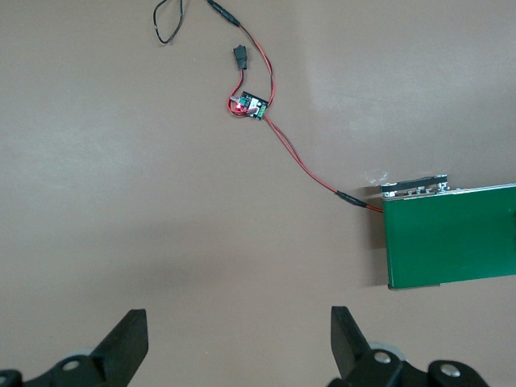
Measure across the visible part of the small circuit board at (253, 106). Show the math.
Actual size ≈ 4.9 cm
Edge pixels: (238, 100), (264, 111)
Apparent size = √((264 - 238)² + (111 - 100)²) = 28 px
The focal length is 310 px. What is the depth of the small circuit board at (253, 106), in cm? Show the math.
Distance = focal length × actual size / apparent size = 310 × 4.9 / 28 = 54.2 cm
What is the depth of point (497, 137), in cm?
54.9
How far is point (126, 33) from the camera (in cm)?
54.3
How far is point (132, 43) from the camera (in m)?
0.55
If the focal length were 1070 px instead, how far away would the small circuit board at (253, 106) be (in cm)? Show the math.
Distance = focal length × actual size / apparent size = 1070 × 4.9 / 28 = 187.2 cm
